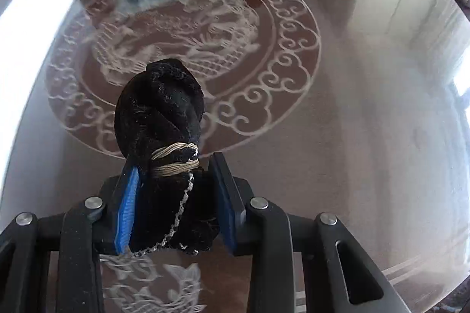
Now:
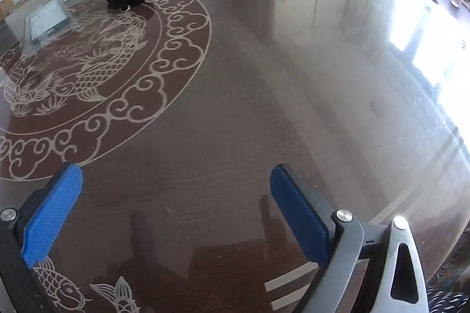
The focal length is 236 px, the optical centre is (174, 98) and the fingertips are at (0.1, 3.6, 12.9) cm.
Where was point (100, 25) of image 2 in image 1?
[209, 4]
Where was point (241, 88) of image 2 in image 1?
[332, 130]
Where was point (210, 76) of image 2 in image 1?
[311, 108]
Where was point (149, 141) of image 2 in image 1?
[249, 157]
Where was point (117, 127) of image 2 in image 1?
[221, 132]
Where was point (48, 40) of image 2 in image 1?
[148, 3]
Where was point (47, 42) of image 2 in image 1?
[147, 5]
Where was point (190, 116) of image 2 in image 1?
[287, 143]
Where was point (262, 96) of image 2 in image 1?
[345, 147]
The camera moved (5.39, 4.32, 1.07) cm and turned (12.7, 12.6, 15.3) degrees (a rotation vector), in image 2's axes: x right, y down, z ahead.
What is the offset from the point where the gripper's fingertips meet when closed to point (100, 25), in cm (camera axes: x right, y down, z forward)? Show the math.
Same point in image 1: (209, 4)
Lens distortion: too large to triangulate
Depth ≈ 29.4 cm
Right of the camera ≈ -9.8 cm
Down from the camera ≈ -9.8 cm
Offset = (right, down, depth) − fingertips = (-9.8, -9.8, 29.4) − (0.1, 3.6, 12.9) = (-9.9, -13.4, 16.5) cm
Between the fingers? no
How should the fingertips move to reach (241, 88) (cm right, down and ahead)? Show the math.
Same point in image 1: (332, 130)
Lens distortion: large, but it has little effect on this depth
Without the rotation = (332, 130) rotated by (-12.7, -12.6, -15.3) degrees = (279, 144)
Disparity in y = 144 − 88 = 56 px
Pixels from centre = 144 − 98 = 46 px
Depth = (focal length × move down − pixels from centre × move ahead) / disparity = (236 × 4.32 − 46 × 1.07) / 56 = (1019.52 − 49.22) / 56 = 970.3 / 56 = 17.3 cm
Right of the camera ≈ 5.1 cm
Down from the camera ≈ -0.7 cm
Offset = (right, down, depth) − fingertips = (5.1, -0.7, 17.3) − (0.1, 3.6, 12.9) = (5.0, -4.3, 4.4) cm
Between the fingers? no
